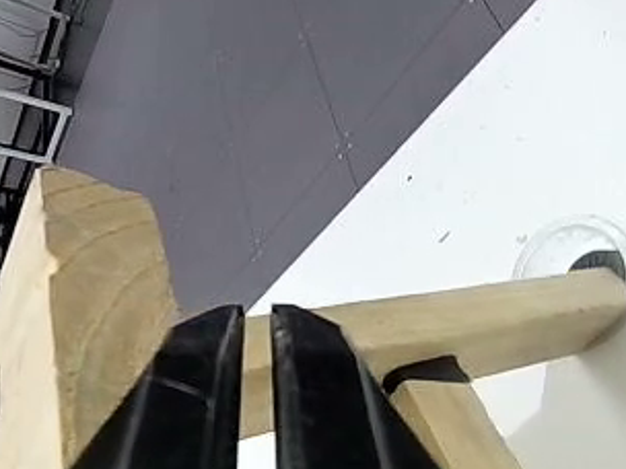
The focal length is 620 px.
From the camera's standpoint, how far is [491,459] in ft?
0.497

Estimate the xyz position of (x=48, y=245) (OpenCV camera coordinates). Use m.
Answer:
(-0.047, 0.002, 0.107)

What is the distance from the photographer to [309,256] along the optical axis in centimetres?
41.9

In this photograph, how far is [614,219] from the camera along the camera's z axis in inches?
10.27

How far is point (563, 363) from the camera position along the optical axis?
264 mm

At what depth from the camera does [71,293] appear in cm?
9.8

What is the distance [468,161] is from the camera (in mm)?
327

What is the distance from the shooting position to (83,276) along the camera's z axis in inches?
4.05

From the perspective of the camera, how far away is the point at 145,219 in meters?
0.128

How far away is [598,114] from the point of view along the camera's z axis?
27.7 cm

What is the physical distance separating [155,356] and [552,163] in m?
0.249

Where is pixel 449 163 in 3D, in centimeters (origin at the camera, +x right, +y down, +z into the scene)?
(7.1, -3.7, 33.7)

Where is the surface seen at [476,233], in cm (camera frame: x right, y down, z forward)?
(8.0, 0.0, 31.5)
